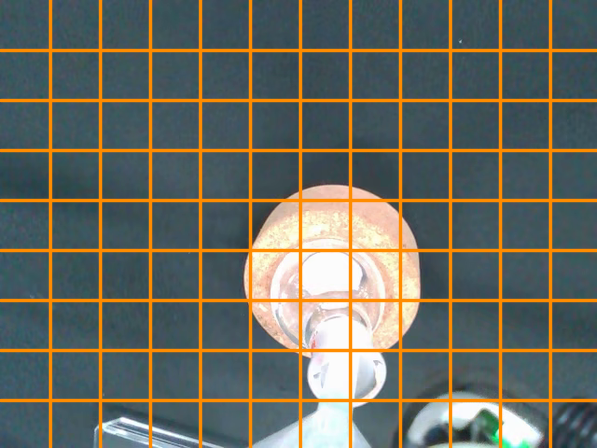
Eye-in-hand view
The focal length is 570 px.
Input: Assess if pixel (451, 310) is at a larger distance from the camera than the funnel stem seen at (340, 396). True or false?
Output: true
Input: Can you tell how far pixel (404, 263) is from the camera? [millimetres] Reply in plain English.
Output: The z-distance from the camera to pixel (404, 263) is 240 mm.
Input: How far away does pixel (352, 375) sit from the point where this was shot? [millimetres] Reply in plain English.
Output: The distance from the camera to pixel (352, 375) comes out to 199 mm.
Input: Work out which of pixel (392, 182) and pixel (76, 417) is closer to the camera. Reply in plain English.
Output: Out of pixel (392, 182) and pixel (76, 417), closest to the camera is pixel (392, 182).
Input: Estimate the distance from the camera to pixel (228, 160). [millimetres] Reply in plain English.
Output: In camera coordinates, pixel (228, 160) has a depth of 267 mm.
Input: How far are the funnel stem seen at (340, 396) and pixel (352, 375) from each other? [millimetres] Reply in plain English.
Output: The real-world distance between the funnel stem seen at (340, 396) and pixel (352, 375) is approximately 12 mm.
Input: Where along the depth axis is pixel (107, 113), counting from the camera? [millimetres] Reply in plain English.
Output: The estimated depth of pixel (107, 113) from the camera is 268 mm.
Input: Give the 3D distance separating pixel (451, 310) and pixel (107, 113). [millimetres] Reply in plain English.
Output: Pixel (451, 310) and pixel (107, 113) are 189 mm apart.
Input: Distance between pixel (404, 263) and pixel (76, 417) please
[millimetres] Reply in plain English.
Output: Pixel (404, 263) and pixel (76, 417) sit about 241 mm from each other.
